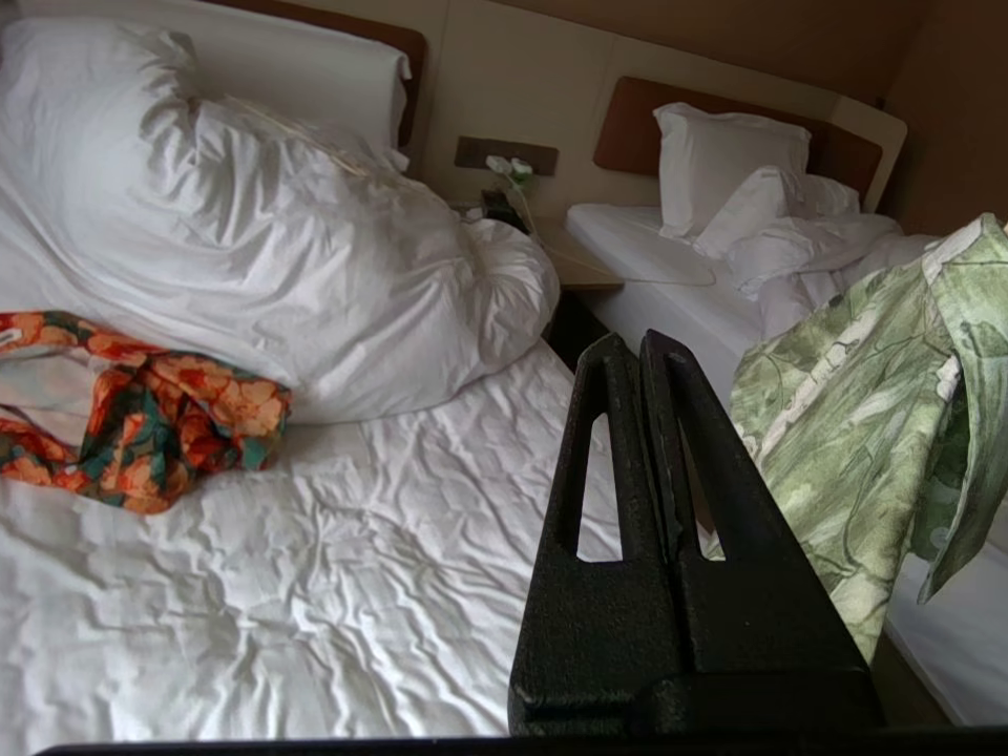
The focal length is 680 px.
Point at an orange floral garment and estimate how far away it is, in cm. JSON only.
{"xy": [188, 416], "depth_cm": 86.0}
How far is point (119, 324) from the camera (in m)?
0.931
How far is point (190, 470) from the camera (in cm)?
86.4
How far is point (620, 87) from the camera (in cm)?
214.4
